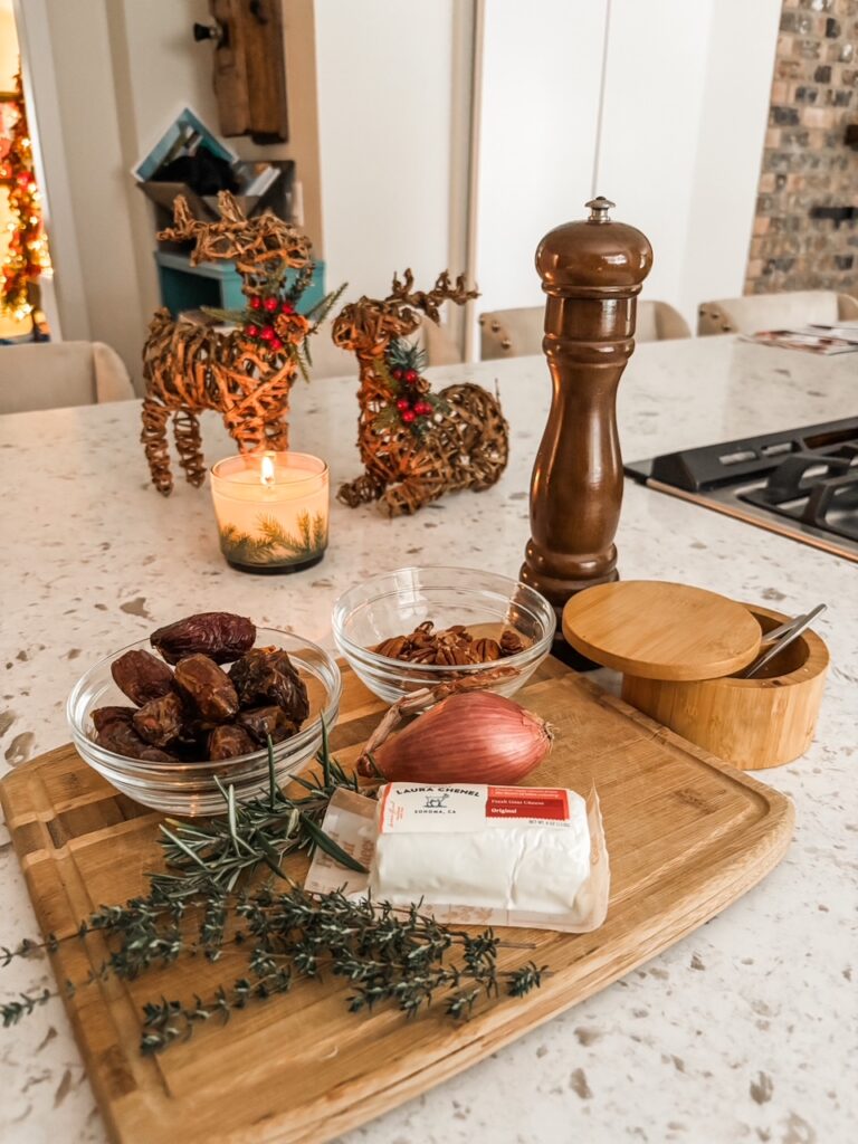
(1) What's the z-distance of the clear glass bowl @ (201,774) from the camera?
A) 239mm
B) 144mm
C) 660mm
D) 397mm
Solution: C
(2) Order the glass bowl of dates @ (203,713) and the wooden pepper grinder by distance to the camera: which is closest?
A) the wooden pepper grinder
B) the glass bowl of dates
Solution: B
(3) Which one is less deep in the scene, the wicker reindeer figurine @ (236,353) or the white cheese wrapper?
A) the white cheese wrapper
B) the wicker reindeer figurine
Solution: A
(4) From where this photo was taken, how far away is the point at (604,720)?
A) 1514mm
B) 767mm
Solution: B
